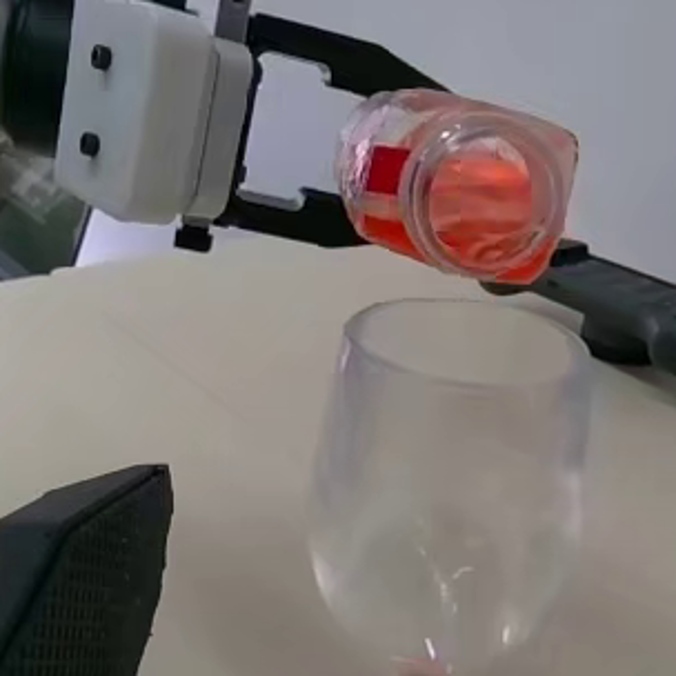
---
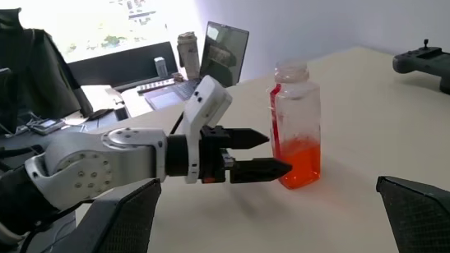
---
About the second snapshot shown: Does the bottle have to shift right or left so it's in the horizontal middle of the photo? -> left
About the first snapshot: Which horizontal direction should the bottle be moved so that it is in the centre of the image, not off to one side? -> left
